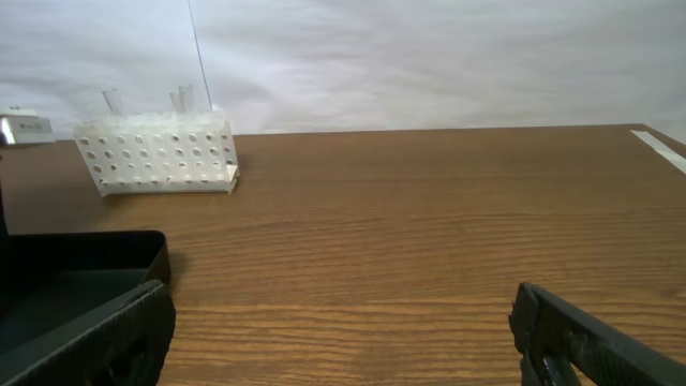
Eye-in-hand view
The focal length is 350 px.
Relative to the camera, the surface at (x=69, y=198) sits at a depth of 46 centimetres.
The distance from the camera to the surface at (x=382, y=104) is 60 centimetres.
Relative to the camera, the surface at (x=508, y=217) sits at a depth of 41 centimetres.
